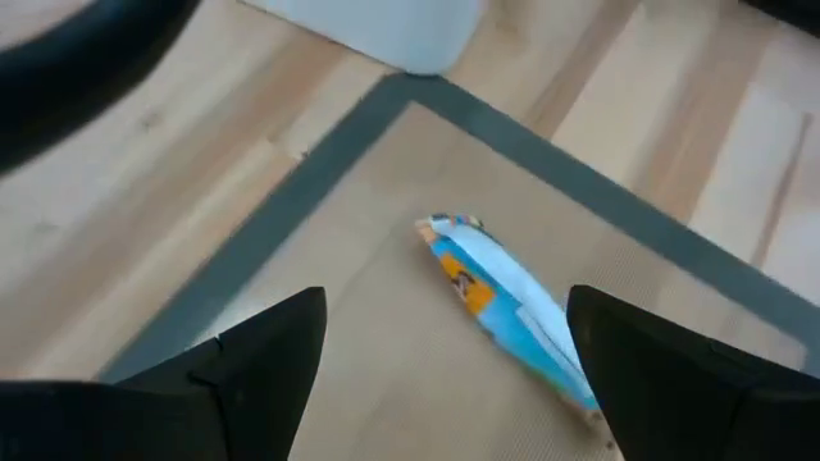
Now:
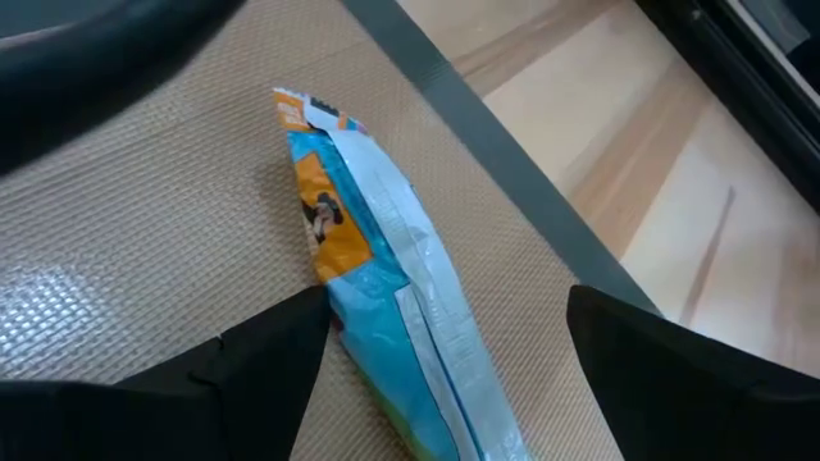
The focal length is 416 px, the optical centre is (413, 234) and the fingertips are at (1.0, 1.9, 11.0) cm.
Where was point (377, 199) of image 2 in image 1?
[488, 264]
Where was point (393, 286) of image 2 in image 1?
[513, 308]
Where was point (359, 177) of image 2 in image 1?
[475, 256]
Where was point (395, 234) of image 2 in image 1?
[504, 280]
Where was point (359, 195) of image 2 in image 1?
[478, 265]
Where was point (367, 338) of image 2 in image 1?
[510, 338]
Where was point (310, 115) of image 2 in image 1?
[436, 228]
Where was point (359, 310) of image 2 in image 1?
[499, 326]
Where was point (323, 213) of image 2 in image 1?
[462, 280]
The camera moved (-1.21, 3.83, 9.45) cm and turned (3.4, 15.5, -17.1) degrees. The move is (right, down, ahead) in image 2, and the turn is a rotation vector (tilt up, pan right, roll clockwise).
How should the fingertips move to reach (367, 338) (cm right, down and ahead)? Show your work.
Match in image 1: (510, 338)
Lens distortion: small
Corrected for the turn = (510, 338) rotated by (-3.4, -15.5, 17.1) degrees = (360, 370)
Parallax in y = 370 - 338 = 32 px
Pixels from centre = 370 - 234 = 136 px
Depth = (focal length * move down - pixels from centre * move ahead) / parallax = (416 * 3.83 - 136 * 9.45) / 32 = (1593.28 - 1285.2) / 32 = 308.08 / 32 = 9.6 cm
Right of the camera = (x - centre x) * depth / focal length = (367 - 413) * 9.6 / 416 = -1.1 cm
Down from the camera = (y - centre y) * depth / focal length = (338 - 234) * 9.6 / 416 = 2.4 cm
Offset = (right, down, depth) - fingertips = (-1.1, 2.4, 9.6) - (1.0, 1.9, 11.0) = (-2.1, 0.5, -1.4) cm
Between the fingers? maybe
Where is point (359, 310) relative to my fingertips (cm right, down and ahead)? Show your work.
Match in image 1: (499, 326)
Lens distortion: small
Corrected for the turn = (499, 326) rotated by (-3.4, -15.5, 17.1) degrees = (353, 356)
Parallax in y = 356 - 310 = 46 px
Pixels from centre = 356 - 234 = 122 px
Depth = (focal length * move down - pixels from centre * move ahead) / parallax = (416 * 3.83 - 122 * 9.45) / 46 = (1593.28 - 1152.9) / 46 = 440.38 / 46 = 9.6 cm
Right of the camera = (x - centre x) * depth / focal length = (359 - 413) * 9.6 / 416 = -1.2 cm
Down from the camera = (y - centre y) * depth / focal length = (310 - 234) * 9.6 / 416 = 1.8 cm
Offset = (right, down, depth) - fingertips = (-1.2, 1.8, 9.6) - (1.0, 1.9, 11.0) = (-2.2, -0.1, -1.4) cm
Between the fingers? maybe
